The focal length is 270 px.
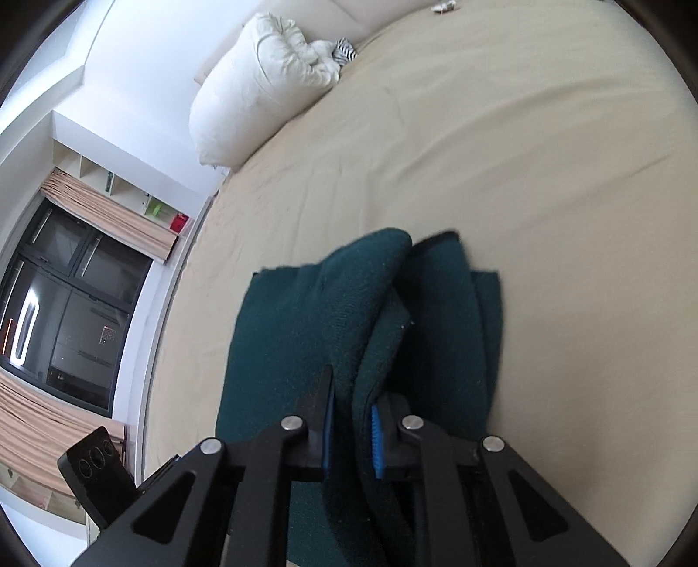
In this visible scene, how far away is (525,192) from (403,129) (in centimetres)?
21.3

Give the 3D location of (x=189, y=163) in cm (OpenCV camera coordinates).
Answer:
(-122.1, -105.8, 158.2)

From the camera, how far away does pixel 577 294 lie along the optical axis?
0.367ft

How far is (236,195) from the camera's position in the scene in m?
0.770

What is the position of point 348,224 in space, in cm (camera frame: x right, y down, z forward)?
(-0.1, -8.6, 29.0)

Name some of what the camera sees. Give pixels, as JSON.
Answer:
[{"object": "dark window", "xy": [65, 297]}]

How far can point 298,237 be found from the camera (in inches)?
14.08

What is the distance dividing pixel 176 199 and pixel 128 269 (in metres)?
0.908

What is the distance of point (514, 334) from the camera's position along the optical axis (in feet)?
0.438

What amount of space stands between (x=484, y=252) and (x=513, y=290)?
36 mm

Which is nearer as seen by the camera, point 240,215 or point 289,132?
point 240,215

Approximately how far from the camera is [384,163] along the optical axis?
29.3 cm

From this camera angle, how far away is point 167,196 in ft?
5.459

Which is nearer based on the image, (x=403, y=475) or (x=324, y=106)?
(x=403, y=475)

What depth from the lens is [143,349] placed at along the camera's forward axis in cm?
167.1

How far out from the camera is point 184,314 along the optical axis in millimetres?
637

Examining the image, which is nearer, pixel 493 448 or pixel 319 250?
pixel 493 448

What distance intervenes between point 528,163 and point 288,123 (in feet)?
3.054
